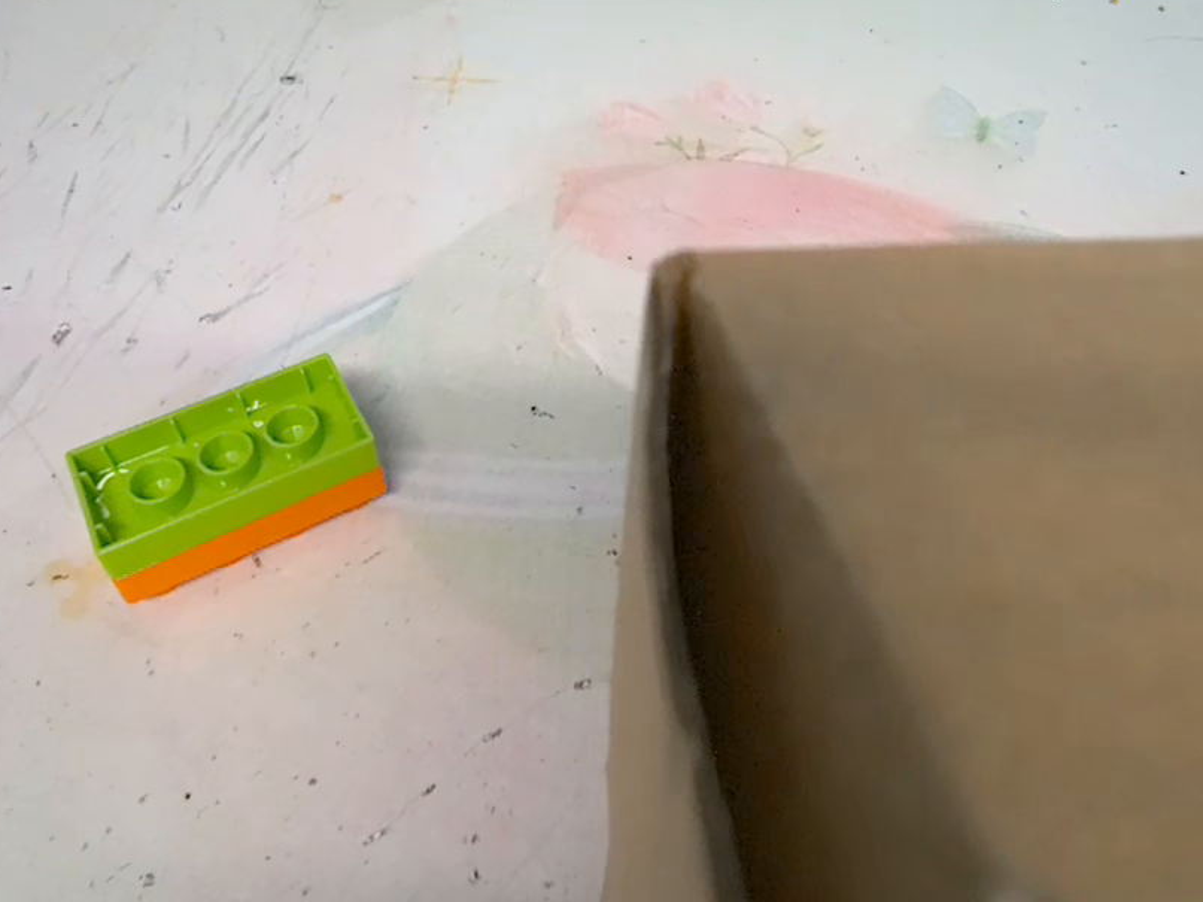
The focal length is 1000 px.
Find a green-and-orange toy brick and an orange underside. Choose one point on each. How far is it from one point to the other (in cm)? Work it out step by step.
Green-and-orange toy brick: pixel (249, 465), depth ≈ 24.3 cm
Orange underside: pixel (358, 491), depth ≈ 25.5 cm
Gap across the image ≈ 2.4 cm
Depth gap = 25.5 − 24.3 = 1.2 cm
Distance = √(gap across the image² + depth gap²) = √(2.4² + 1.2²) = 2.7 cm
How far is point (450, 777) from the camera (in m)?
0.22
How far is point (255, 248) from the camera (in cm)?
32.3
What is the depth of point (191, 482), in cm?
24.1
